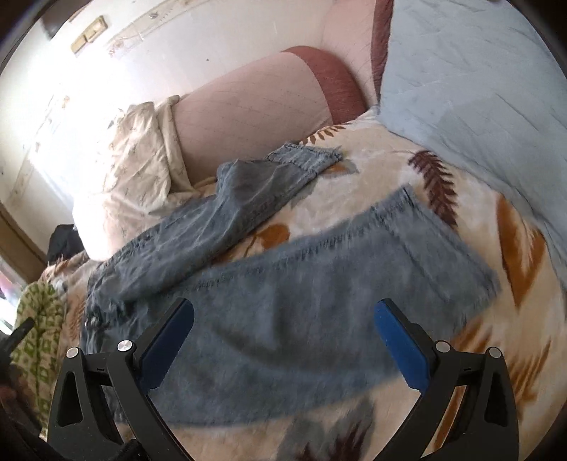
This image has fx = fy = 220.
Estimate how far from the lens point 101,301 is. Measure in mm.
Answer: approx. 290 mm
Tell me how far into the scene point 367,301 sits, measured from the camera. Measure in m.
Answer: approx. 0.183 m
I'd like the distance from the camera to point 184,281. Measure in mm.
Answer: approx. 281 mm
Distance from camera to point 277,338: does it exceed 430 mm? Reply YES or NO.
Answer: NO
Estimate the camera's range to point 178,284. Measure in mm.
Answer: approx. 282 mm
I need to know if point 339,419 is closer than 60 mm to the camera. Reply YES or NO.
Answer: NO
